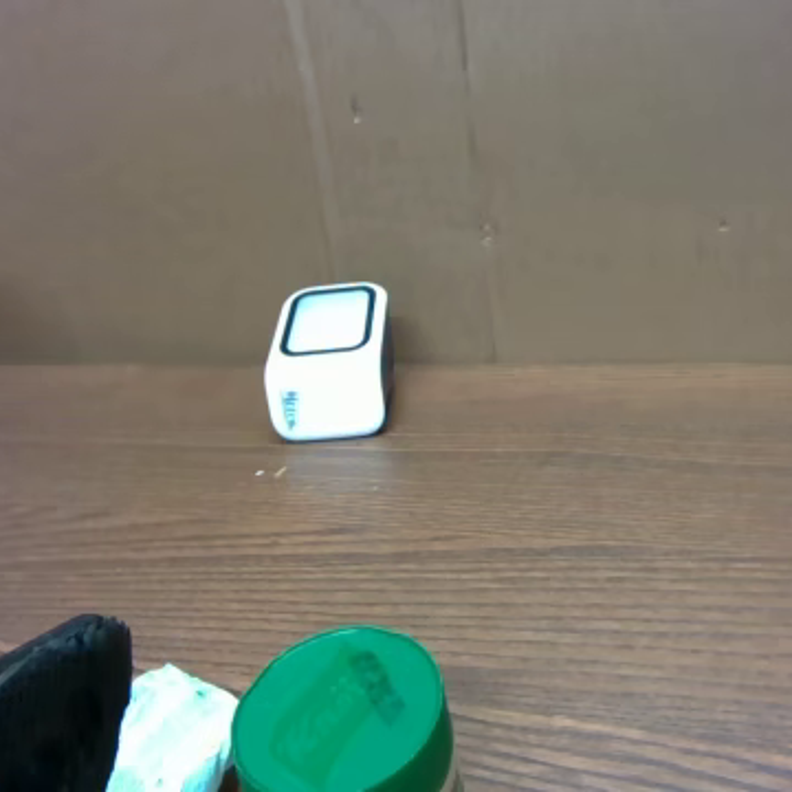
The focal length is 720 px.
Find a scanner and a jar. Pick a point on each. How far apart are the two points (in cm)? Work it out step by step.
Scanner: pixel (326, 361), depth ≈ 53.8 cm
Jar: pixel (342, 709), depth ≈ 21.7 cm
Difference across the image ≈ 13.9 cm
Depth difference = 53.8 − 21.7 = 32.1 cm
Total distance = √(difference across the image² + depth difference²) = √(13.9² + 32.1²) = 35.0 cm
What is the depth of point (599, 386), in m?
0.588
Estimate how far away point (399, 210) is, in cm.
62.2
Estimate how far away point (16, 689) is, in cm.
7.3
